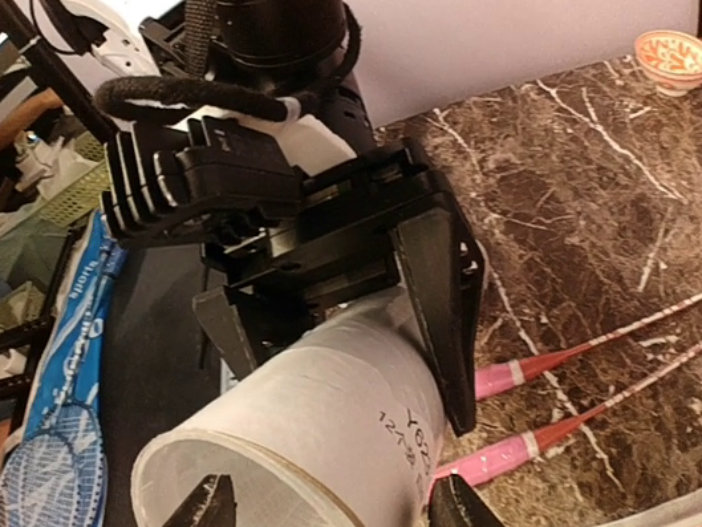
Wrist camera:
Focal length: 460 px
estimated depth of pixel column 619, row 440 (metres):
0.316
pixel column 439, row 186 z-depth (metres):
0.145
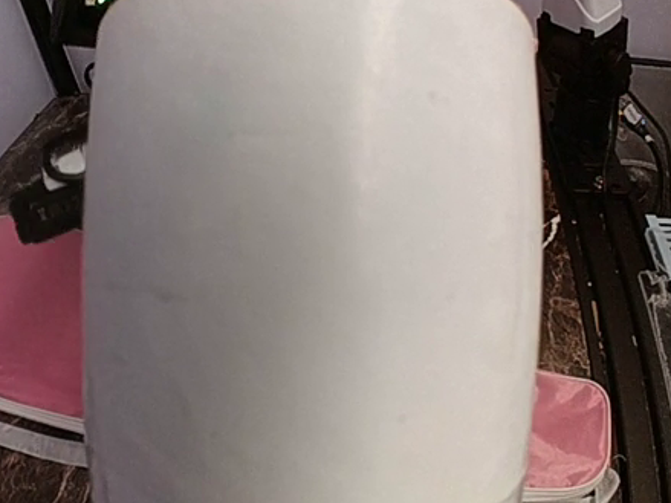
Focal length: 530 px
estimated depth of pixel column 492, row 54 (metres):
0.049
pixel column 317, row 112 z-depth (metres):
0.042
